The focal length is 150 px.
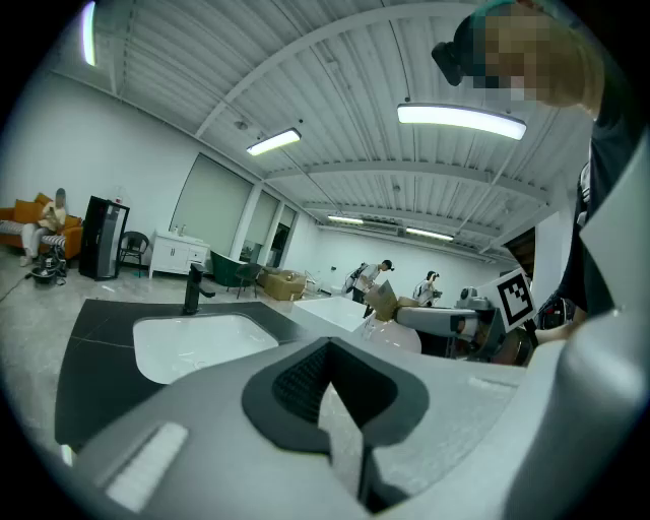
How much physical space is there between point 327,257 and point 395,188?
324.9 cm

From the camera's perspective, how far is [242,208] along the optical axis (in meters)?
3.446

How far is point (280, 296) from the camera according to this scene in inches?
127.08

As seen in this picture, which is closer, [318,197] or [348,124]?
[348,124]

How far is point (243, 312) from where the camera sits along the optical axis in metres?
0.634

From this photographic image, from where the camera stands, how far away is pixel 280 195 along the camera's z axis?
13.759ft

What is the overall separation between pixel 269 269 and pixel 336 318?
215.2cm

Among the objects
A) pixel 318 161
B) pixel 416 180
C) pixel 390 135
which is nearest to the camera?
pixel 390 135

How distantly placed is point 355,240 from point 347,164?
2.942 meters

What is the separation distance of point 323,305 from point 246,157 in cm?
344.8

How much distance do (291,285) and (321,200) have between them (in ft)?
8.291

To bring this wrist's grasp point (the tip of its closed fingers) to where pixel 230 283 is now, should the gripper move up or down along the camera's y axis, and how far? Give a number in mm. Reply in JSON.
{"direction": "down", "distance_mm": 394}

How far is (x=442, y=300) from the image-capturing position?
3853 millimetres

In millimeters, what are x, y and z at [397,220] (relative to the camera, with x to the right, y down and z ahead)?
(2035, -1191, 4111)

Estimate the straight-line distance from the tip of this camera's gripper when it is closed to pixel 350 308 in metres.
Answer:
2.667

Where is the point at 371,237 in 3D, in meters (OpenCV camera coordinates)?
(1.454, -0.822, 4.890)

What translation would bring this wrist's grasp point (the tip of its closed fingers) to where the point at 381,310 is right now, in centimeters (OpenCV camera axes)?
(7.0, 1.5, 9.7)

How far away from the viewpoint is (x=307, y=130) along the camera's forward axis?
1816 millimetres

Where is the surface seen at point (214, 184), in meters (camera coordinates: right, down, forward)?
(-2.432, -1.693, 2.684)

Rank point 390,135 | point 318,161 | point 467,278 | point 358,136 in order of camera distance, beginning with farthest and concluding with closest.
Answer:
point 467,278 → point 318,161 → point 358,136 → point 390,135

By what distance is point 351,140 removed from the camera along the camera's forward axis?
184.1 centimetres

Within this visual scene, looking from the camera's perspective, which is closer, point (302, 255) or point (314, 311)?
point (314, 311)

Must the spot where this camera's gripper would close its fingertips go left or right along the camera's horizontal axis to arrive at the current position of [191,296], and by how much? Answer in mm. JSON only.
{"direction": "left", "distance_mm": 490}

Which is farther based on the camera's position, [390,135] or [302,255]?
[302,255]

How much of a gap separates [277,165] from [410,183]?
2722 mm

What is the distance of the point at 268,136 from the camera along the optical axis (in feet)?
6.553

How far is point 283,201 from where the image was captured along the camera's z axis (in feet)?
14.099
